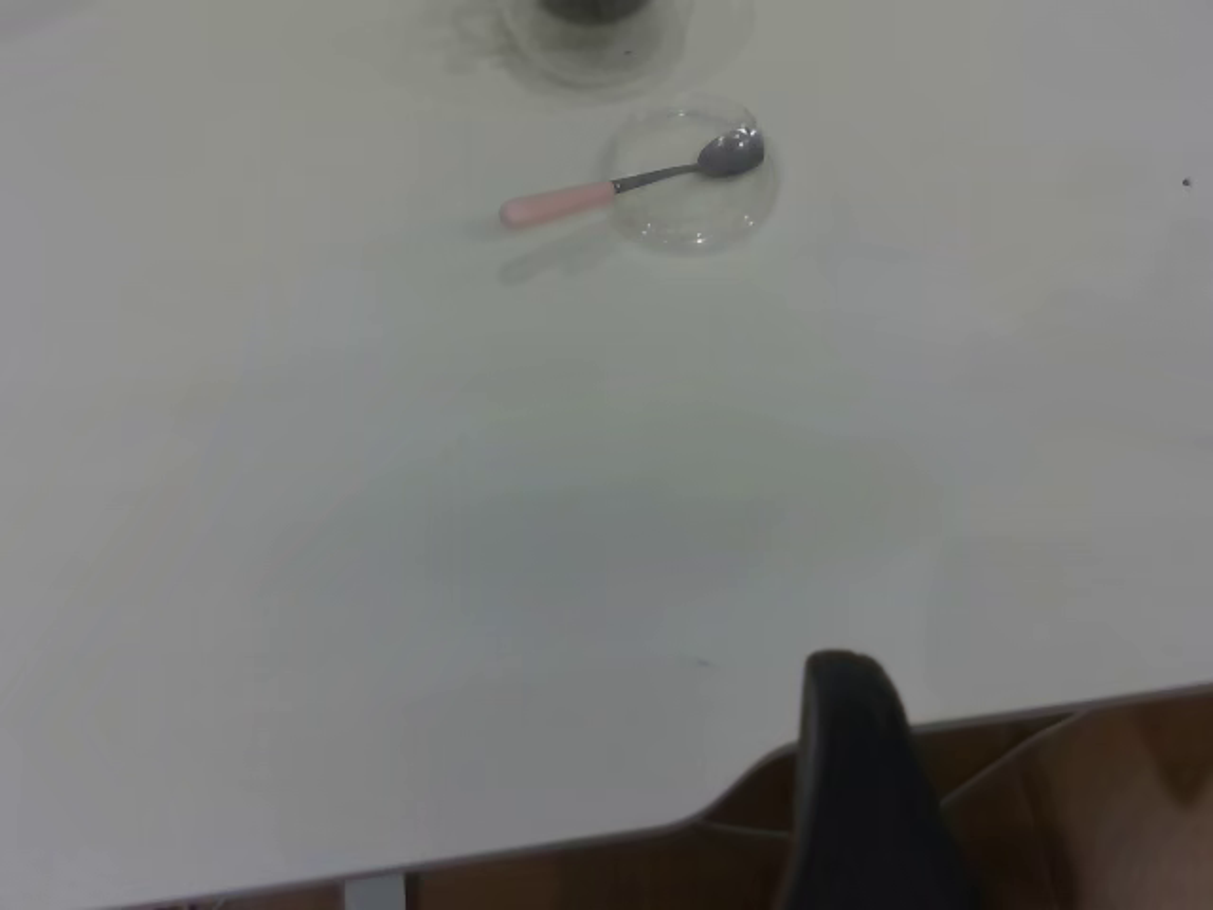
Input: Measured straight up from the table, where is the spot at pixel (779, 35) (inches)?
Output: 0.0
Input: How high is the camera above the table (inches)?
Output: 18.2
